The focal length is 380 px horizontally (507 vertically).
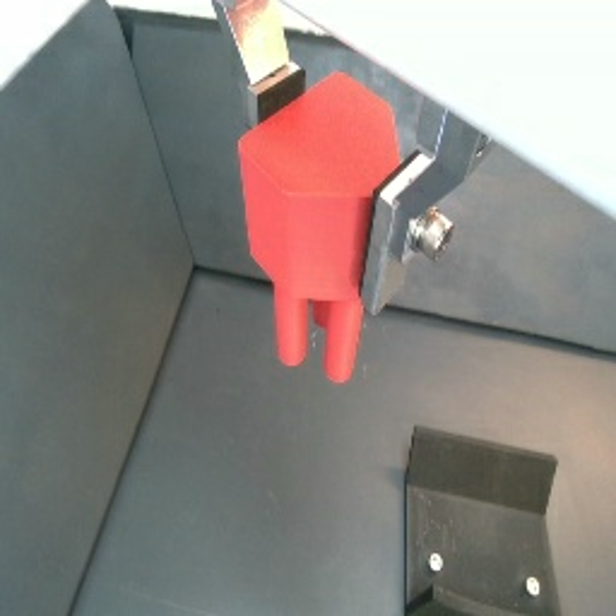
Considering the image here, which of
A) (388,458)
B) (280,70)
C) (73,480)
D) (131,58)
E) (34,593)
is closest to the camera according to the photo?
(280,70)

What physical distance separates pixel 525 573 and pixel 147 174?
45.4 centimetres

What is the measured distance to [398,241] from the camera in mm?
120

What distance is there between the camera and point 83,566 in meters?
0.290

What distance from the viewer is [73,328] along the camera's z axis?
1.044 ft

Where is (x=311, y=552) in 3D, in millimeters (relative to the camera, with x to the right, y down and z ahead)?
(9, 149, 309)

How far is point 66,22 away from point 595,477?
0.592m

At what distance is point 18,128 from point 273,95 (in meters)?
0.277

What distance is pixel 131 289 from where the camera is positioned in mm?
368

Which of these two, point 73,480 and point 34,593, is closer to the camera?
point 34,593

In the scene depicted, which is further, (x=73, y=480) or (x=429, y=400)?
(x=429, y=400)

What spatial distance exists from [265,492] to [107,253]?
0.223 m

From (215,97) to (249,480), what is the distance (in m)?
0.291

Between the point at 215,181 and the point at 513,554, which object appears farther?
the point at 215,181

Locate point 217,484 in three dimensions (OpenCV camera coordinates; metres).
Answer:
(-0.073, 0.115, 0.332)

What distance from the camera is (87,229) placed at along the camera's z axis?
34.4cm

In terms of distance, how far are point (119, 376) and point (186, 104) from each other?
0.739 feet

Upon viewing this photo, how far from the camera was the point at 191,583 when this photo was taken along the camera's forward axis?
0.295 metres

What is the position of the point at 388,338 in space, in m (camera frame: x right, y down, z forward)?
(0.095, 0.022, 0.409)

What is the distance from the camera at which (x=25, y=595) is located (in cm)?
26.0

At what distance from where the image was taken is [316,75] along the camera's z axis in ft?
1.241

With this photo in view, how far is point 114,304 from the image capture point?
13.85 inches

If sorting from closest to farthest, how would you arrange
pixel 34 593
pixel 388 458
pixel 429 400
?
pixel 34 593, pixel 388 458, pixel 429 400
